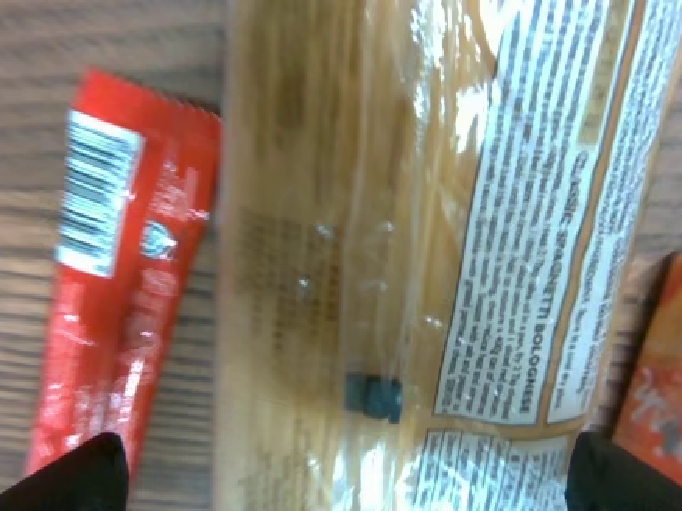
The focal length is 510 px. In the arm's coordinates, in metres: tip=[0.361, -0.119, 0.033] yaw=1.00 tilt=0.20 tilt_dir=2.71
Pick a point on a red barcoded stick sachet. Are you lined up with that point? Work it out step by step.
Red barcoded stick sachet: pixel (142, 137)
Going straight down, the gripper lands at: (334, 460)
Offset right in the image: about -0.042 m
Offset up in the image: about 0.058 m
Image right, in the arm's axes = (cos(yaw), sin(yaw)) = (cos(1.00), sin(1.00)) = (0.540, 0.841)
Image up, in the arm's axes = (-sin(yaw), cos(yaw)) = (-0.841, 0.540)
Move = offset right * image right + offset up * image up = -0.042 * (0.540, 0.841) + 0.058 * (-0.841, 0.540) = (-0.071, -0.004) m
New position = tip + move = (0.361, -0.119) + (-0.071, -0.004) = (0.290, -0.123) m
Length of the move = sqrt((-0.071)^2 + (-0.004)^2) = 0.071 m
Lined up (within 0.02 m)? 0.071 >= 0.02, so no
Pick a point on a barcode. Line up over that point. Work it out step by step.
Barcode: pixel (105, 145)
Going straight down, the gripper lands at: (334, 460)
Offset right in the image: about -0.050 m
Offset up in the image: about 0.057 m
Image right, in the arm's axes = (cos(yaw), sin(yaw)) = (cos(1.00), sin(1.00)) = (0.540, 0.841)
Image up, in the arm's axes = (-sin(yaw), cos(yaw)) = (-0.841, 0.540)
Move = offset right * image right + offset up * image up = -0.050 * (0.540, 0.841) + 0.057 * (-0.841, 0.540) = (-0.075, -0.011) m
New position = tip + move = (0.361, -0.119) + (-0.075, -0.011) = (0.286, -0.130) m
Length of the move = sqrt((-0.075)^2 + (-0.011)^2) = 0.076 m
Lined up before the move (within 0.02 m)? 0.076 >= 0.02, so no
